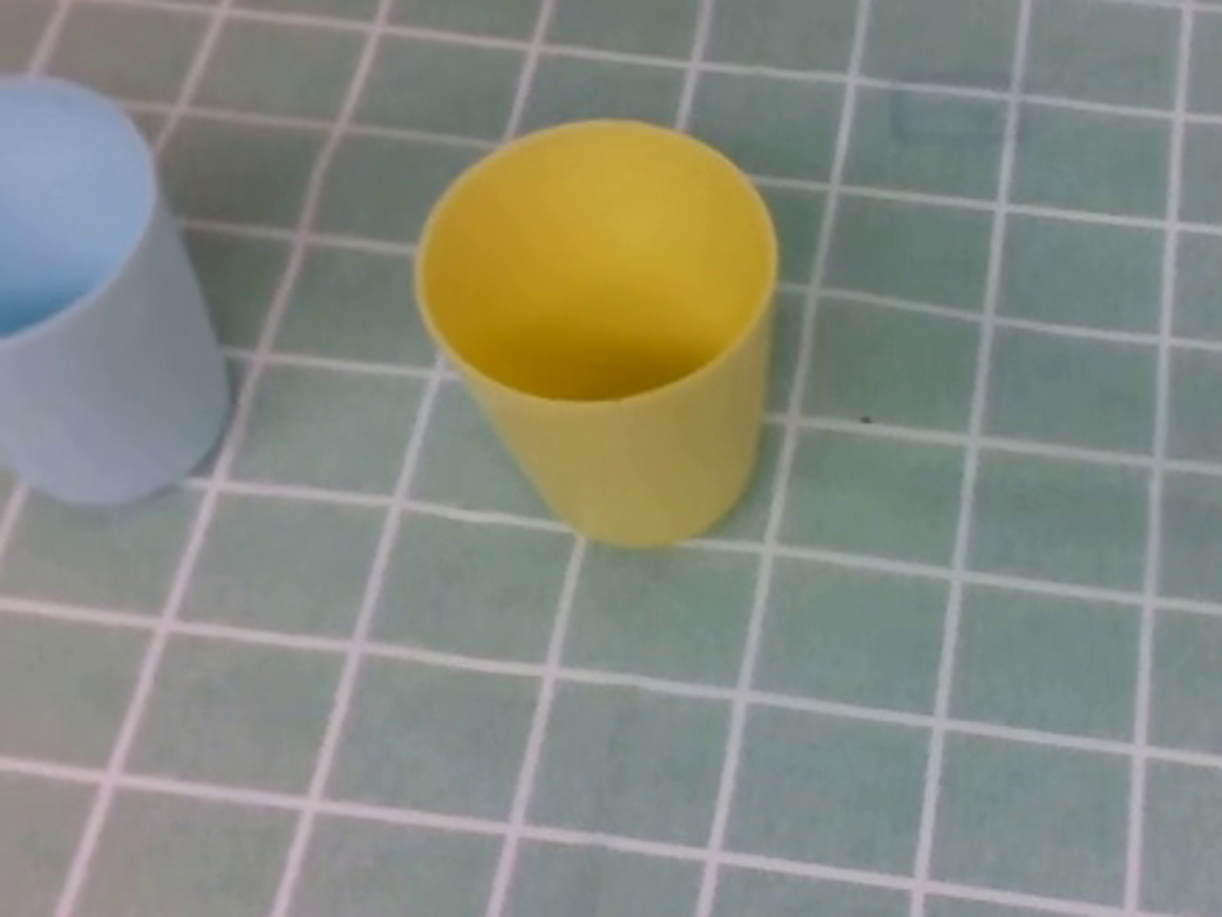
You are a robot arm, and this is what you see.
From the camera, how far is the yellow cup? (in cm) -> Around 44 centimeters.
The yellow cup: how wide? (in cm) -> Probably around 8 centimeters.
